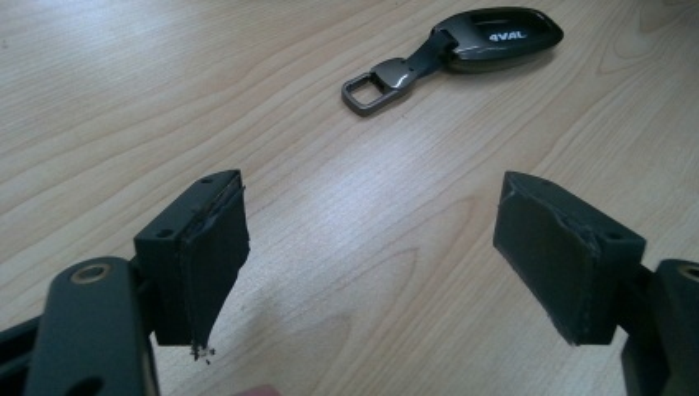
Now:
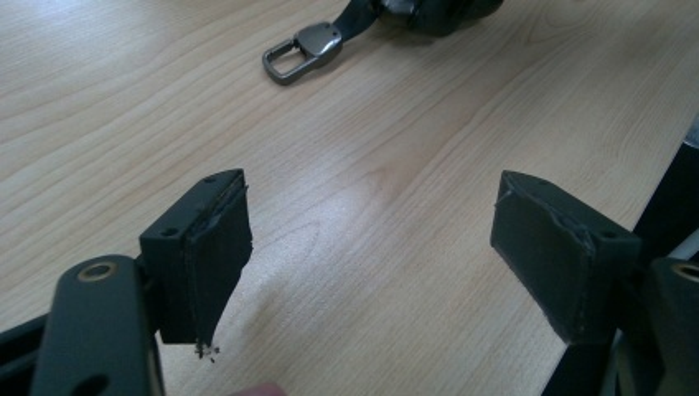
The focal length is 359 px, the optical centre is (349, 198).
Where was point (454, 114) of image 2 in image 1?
[534, 144]
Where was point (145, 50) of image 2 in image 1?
[234, 68]
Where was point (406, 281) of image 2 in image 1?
[504, 313]
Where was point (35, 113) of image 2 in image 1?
[136, 128]
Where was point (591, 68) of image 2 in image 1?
[663, 101]
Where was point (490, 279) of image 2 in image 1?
hidden
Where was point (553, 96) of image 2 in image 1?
[628, 128]
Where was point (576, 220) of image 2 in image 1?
on the gripper
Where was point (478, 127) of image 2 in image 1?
[559, 158]
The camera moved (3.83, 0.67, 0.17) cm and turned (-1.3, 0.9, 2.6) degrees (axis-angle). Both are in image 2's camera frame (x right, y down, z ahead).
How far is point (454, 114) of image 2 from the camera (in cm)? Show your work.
Same point in image 1: (534, 144)
Lens distortion: small
Without the rotation = (534, 144) rotated by (1.3, -0.9, -2.6) degrees = (525, 128)
Parallax in x = 525 - 454 = 71 px
Pixels from centre = 525 - 349 = 176 px
Depth = (focal length · move right - pixels from centre · move ahead) / parallax = (359 · 3.83 - 176 · 0.17) / 71 = (1374.97 - 29.92) / 71 = 1345.05 / 71 = 18.9 cm
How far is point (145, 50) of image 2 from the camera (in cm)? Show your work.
Same point in image 1: (234, 68)
Lens distortion: small
Without the rotation = (234, 68) rotated by (1.3, -0.9, -2.6) degrees = (221, 64)
Parallax in x = 221 - 145 = 76 px
Pixels from centre = 221 - 349 = -128 px
Depth = (focal length · move right - pixels from centre · move ahead) / parallax = (359 · 3.83 - (-128) · 0.17) / 76 = (1374.97 - (-21.76)) / 76 = 1396.73 / 76 = 18.4 cm
